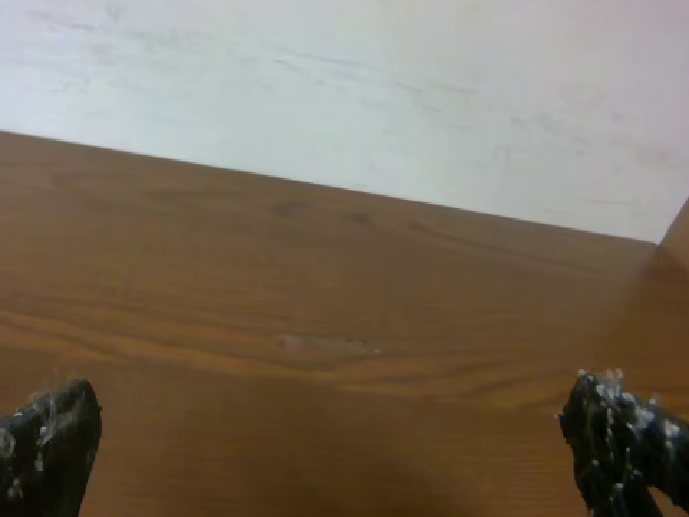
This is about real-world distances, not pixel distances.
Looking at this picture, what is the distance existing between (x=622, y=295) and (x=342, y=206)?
339mm

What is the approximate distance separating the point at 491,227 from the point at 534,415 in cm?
32.5

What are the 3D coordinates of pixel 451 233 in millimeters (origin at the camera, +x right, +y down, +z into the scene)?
(131, -31, 580)

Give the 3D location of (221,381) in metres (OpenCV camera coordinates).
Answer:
(-0.082, 0.082, 0.307)

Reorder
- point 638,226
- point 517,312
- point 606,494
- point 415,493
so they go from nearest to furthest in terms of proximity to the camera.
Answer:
point 606,494, point 415,493, point 517,312, point 638,226

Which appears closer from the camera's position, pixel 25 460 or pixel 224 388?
pixel 25 460

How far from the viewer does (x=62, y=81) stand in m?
0.523

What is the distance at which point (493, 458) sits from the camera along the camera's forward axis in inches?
11.97

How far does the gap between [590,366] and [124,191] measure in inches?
19.13

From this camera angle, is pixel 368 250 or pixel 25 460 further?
pixel 368 250

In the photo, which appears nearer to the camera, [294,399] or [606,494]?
[606,494]

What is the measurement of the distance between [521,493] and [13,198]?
1.614 ft

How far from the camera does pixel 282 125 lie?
0.571 meters

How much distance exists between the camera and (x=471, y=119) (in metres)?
0.588

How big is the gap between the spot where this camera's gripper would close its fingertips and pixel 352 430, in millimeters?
217

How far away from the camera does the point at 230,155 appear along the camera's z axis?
23.04 inches

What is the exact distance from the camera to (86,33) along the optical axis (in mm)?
500

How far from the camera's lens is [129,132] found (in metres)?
0.560

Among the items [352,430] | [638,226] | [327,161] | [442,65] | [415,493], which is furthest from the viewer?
[638,226]

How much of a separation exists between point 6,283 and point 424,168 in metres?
0.475

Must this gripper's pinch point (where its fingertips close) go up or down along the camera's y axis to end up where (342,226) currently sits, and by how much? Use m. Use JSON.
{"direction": "up", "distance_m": 0.071}

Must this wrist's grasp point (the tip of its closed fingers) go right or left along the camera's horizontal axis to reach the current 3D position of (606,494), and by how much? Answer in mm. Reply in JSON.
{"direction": "right", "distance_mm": 53}

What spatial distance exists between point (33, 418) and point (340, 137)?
1.789 ft

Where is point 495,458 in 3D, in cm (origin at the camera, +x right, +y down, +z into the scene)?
(9.7, 12.9, 30.5)

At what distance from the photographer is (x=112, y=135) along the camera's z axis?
0.560 metres

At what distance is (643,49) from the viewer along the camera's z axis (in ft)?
1.845

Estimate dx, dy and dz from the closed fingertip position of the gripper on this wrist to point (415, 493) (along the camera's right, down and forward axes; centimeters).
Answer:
(4.5, 10.1, 17.6)
